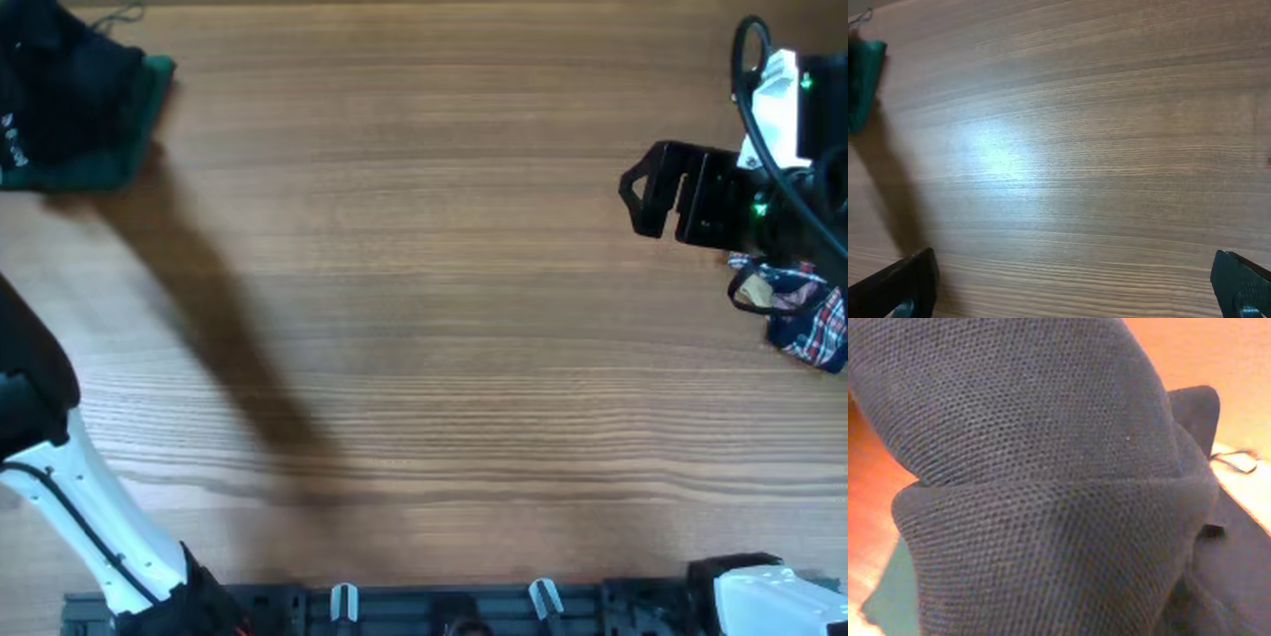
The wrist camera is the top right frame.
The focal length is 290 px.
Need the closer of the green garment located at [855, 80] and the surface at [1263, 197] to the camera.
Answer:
The nearer one is the surface at [1263, 197].
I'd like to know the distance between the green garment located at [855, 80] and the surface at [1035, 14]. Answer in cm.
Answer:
That's roughly 40.2 cm.
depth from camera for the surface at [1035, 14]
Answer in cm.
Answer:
I'd estimate 48.6 cm.
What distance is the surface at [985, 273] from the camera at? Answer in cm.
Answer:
Its depth is about 45.9 cm.
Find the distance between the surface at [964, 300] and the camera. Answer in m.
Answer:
It's roughly 0.468 m from the lens.
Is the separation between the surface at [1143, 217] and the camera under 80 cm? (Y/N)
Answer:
Y.
